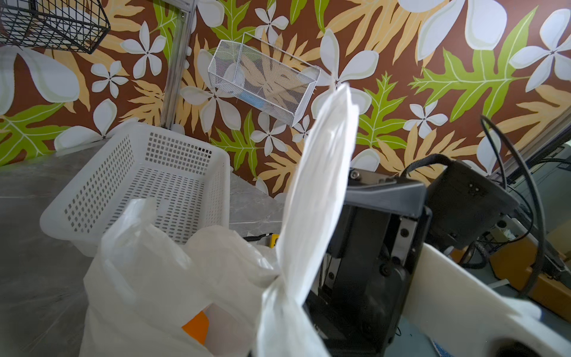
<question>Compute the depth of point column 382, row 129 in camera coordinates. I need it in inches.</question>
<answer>~23.5 inches.</answer>
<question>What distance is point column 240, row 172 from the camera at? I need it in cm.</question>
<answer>~80.8 centimeters.</answer>
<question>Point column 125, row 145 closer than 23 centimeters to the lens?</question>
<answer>No.</answer>
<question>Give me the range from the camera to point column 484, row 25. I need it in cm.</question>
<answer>~45.8 centimeters.</answer>
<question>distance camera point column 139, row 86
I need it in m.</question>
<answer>~0.613 meters.</answer>
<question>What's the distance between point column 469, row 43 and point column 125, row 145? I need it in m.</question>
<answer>~0.859 meters.</answer>
